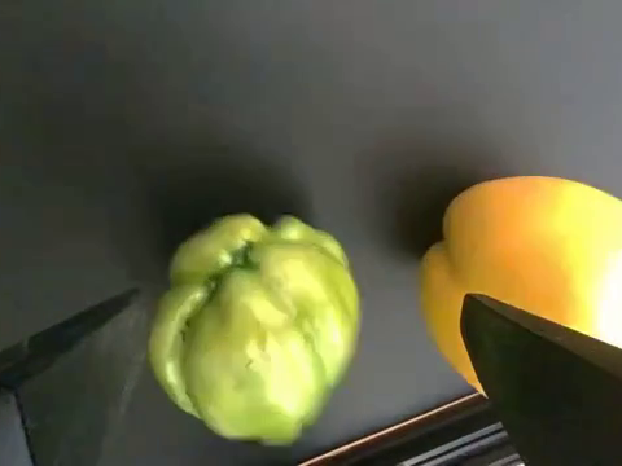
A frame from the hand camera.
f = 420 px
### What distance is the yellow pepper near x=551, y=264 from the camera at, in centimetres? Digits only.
12.7

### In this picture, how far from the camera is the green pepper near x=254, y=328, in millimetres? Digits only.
106

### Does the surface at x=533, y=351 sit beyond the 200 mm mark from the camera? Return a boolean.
false

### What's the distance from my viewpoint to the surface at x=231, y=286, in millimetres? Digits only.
108

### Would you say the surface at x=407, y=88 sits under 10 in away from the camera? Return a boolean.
true

